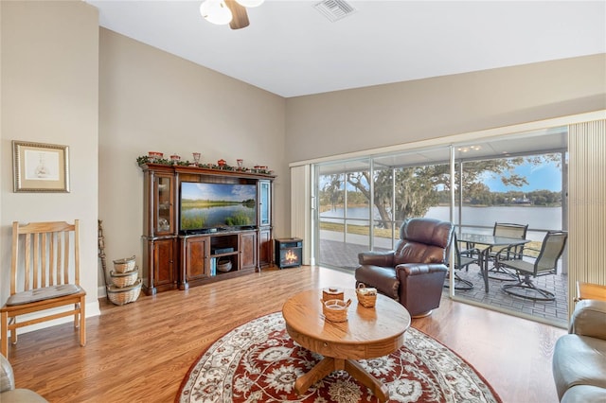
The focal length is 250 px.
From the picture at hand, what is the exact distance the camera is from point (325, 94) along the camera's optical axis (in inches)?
197

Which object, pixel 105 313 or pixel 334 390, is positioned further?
pixel 105 313

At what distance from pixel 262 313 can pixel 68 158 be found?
2722 millimetres

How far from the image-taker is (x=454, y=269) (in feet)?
11.4

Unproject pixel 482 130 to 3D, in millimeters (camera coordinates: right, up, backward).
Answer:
(2242, 893, -3158)

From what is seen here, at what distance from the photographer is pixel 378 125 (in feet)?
13.9

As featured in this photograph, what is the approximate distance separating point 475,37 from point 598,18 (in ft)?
2.93

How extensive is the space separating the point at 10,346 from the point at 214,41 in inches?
158

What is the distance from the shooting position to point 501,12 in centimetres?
232

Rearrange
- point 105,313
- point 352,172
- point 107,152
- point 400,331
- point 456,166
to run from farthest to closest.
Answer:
point 352,172
point 456,166
point 107,152
point 105,313
point 400,331

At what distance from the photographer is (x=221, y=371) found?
1.92 metres

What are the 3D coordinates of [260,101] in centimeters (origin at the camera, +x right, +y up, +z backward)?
(-89, 210, -532)

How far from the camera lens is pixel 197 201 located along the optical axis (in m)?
4.07

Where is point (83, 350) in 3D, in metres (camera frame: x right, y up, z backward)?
(-1.91, -1.30, -2.20)

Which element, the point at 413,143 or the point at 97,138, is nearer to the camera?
the point at 97,138

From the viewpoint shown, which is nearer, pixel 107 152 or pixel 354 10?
pixel 354 10

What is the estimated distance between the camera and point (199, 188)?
13.4 ft

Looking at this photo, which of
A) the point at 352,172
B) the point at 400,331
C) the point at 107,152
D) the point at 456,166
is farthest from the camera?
the point at 352,172

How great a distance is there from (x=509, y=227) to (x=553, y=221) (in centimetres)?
50

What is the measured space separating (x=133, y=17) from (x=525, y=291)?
630 centimetres

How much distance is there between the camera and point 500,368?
77.7 inches

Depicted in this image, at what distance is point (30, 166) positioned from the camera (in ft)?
8.30

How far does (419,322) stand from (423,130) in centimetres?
260
